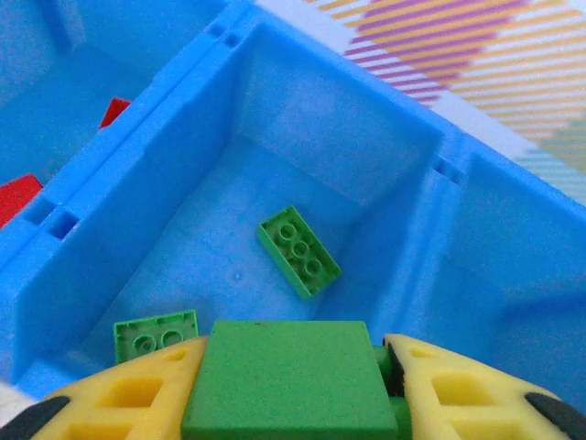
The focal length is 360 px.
The spot at (315,367) has a depth from the camera of 0.075 m.
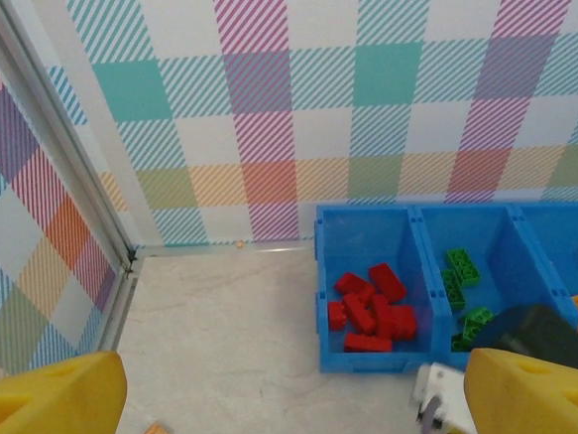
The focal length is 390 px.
The spot at (115,271) has a depth from the camera of 0.735 m.
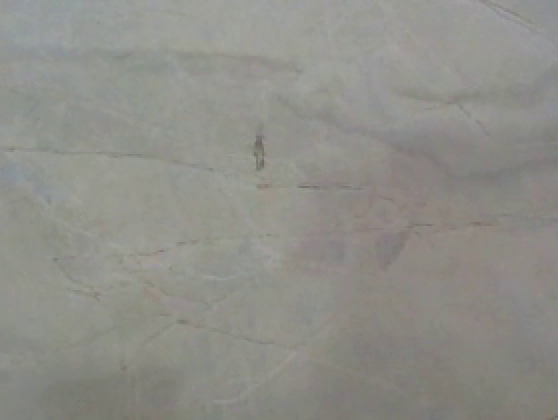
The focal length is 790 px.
The spot at (487,307) has a depth from the camera of 0.161 m.
